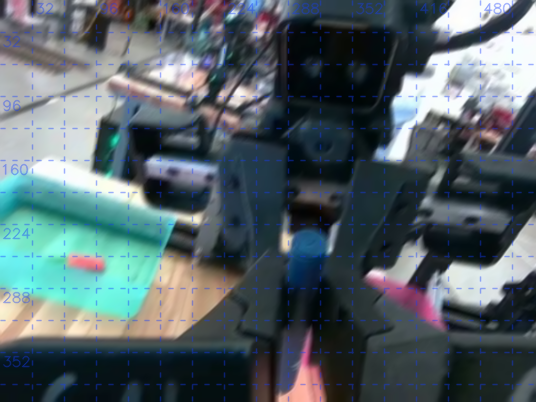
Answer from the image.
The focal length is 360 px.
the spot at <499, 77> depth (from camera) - 420 centimeters
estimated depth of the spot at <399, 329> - 6 centimeters
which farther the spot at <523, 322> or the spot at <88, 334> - the spot at <523, 322>
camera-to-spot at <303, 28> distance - 14 centimeters
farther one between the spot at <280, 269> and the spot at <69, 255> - the spot at <69, 255>
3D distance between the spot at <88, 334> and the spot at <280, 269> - 44 centimeters
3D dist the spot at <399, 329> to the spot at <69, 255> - 57 centimeters
